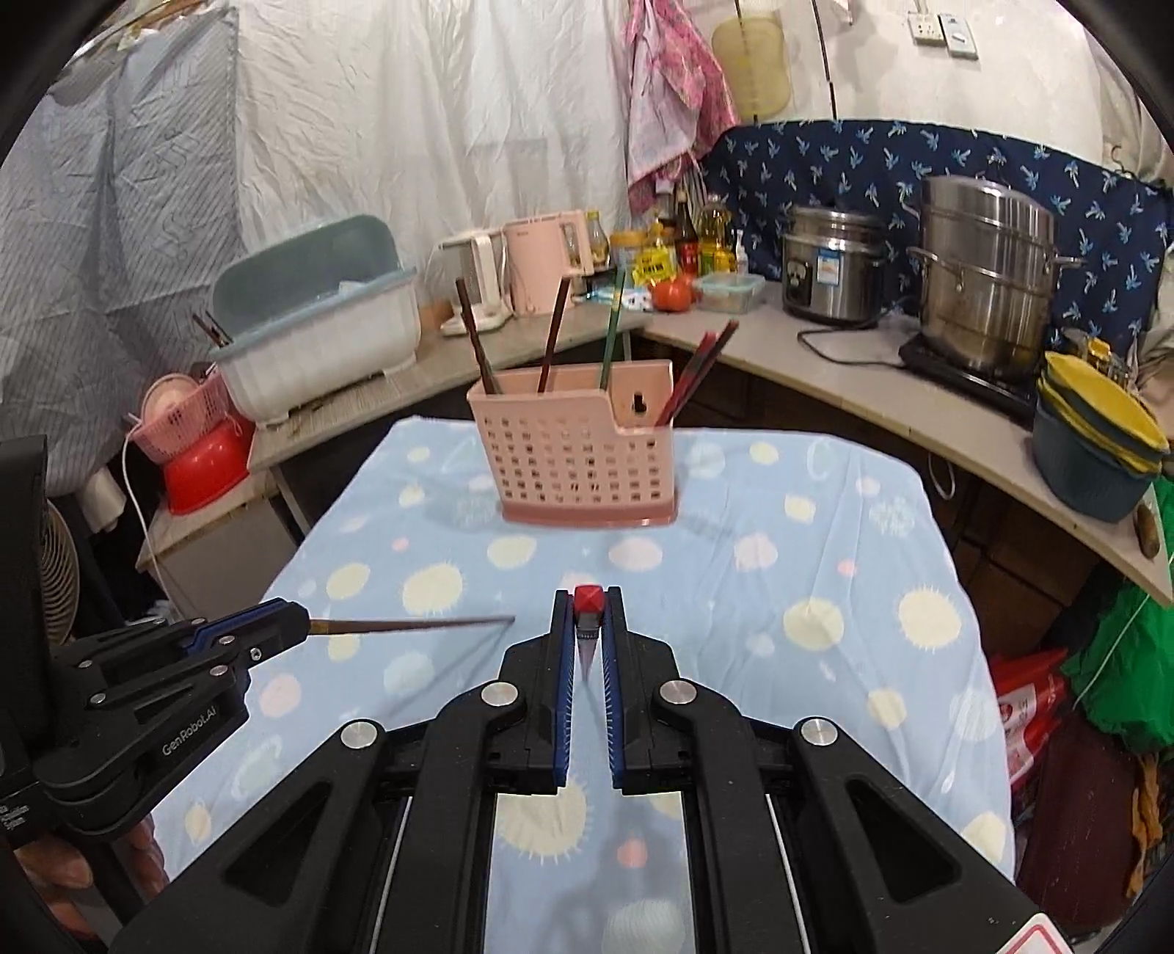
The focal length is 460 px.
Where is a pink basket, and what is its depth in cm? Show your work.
Location: (577, 455)
Endpoints: (486, 453), (672, 441)
Size in the image = √((672 − 486)² + (453 − 441)²) = 186 px
Real size ≈ 18.0 cm
Distance = focal length × real size ÷ size in the image = 460 × 18.0 ÷ 186 = 44.5 cm
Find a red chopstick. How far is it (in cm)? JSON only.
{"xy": [695, 362], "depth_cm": 31.6}
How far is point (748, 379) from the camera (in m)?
0.884
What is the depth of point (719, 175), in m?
1.150
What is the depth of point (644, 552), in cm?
41.8
